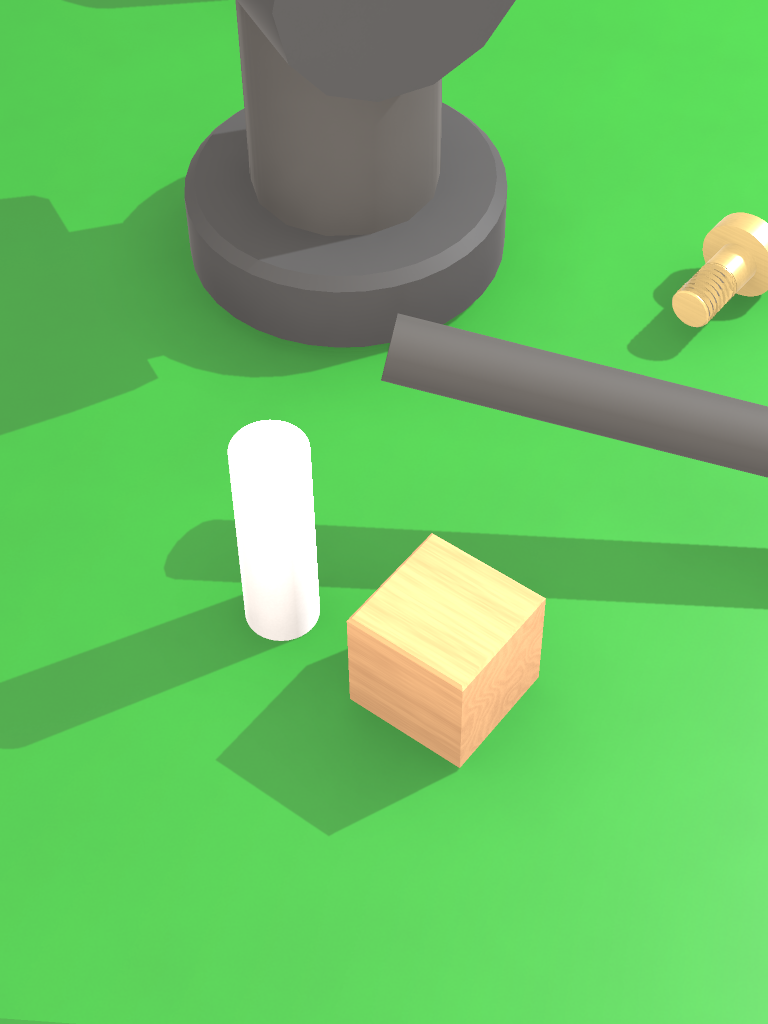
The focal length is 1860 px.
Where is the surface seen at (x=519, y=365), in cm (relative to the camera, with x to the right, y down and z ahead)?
(4.2, -4.5, 57.7)

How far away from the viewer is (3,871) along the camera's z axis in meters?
0.540

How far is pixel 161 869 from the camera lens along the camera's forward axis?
54.0cm

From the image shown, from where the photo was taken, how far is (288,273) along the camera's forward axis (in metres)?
0.655

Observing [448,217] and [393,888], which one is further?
[448,217]

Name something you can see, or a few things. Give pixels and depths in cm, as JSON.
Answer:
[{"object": "bolt", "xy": [726, 269], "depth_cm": 67.1}, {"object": "cylinder", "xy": [275, 528], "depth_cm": 55.0}]

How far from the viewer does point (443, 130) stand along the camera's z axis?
0.705 m

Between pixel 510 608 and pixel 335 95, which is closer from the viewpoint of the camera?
pixel 510 608

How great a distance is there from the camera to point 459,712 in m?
0.539

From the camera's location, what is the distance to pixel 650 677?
582 millimetres

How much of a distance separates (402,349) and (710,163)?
0.750 feet

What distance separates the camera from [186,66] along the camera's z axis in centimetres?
79.0

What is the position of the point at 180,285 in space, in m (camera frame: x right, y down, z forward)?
(-0.077, -0.085, 0.702)

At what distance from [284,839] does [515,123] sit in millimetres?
345

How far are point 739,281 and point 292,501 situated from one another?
21.8 centimetres

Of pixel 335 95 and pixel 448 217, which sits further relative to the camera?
pixel 448 217

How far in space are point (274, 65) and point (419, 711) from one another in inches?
8.77

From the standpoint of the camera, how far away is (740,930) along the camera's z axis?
526 millimetres
